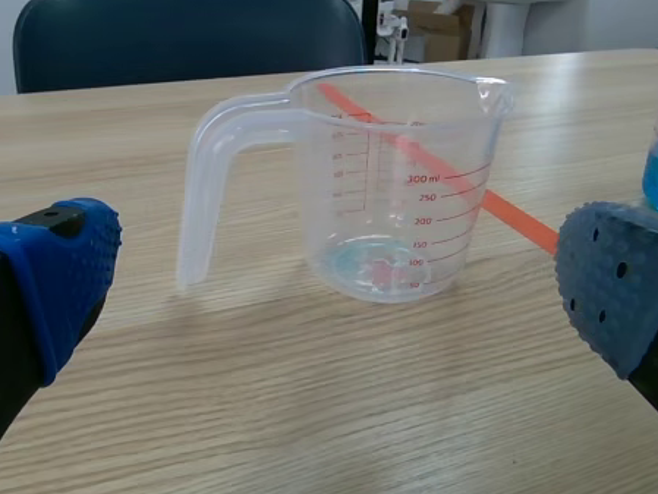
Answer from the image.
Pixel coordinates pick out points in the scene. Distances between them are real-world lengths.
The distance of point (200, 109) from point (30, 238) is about forty-four centimetres.
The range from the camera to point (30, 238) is nine centimetres.
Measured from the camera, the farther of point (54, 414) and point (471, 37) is point (471, 37).
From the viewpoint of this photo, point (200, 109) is fifty centimetres away.
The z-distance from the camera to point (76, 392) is twenty centimetres.
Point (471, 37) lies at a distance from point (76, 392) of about two hundred fifty-eight centimetres.
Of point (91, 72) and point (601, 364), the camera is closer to point (601, 364).
